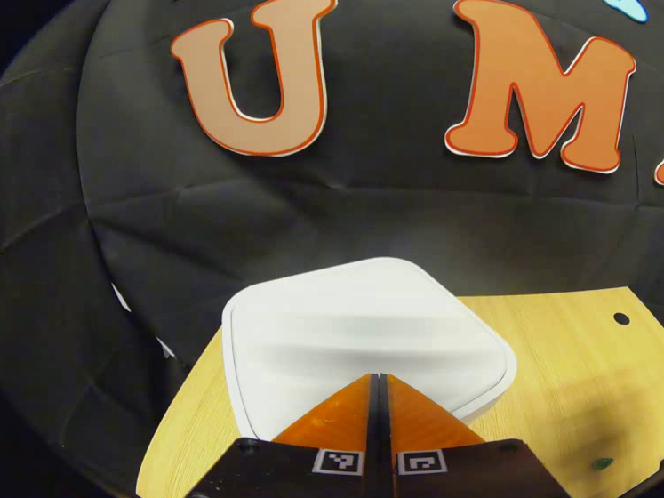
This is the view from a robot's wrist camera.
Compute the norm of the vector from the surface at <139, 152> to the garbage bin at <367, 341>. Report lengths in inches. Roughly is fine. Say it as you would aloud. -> twenty-four inches
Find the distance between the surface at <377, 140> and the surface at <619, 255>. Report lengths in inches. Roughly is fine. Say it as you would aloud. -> twenty-nine inches
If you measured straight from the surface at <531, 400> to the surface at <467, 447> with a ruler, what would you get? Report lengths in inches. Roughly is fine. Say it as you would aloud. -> twenty inches
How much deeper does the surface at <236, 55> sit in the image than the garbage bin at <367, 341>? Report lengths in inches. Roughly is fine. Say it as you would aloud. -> five inches
